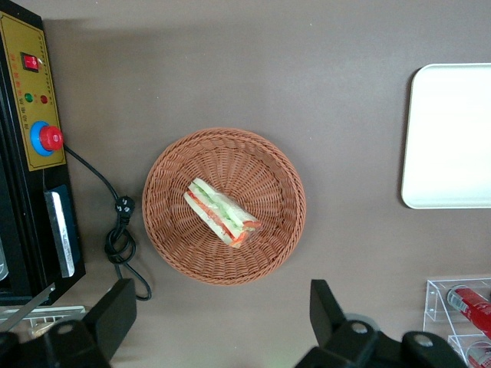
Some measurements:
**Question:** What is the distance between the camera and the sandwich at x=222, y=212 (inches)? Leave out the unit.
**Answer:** 19.3

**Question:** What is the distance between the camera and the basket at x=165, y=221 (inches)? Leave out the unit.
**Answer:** 22.4

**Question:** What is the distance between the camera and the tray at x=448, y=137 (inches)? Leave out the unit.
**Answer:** 21.7

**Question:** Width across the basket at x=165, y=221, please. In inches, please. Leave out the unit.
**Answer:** 11.5

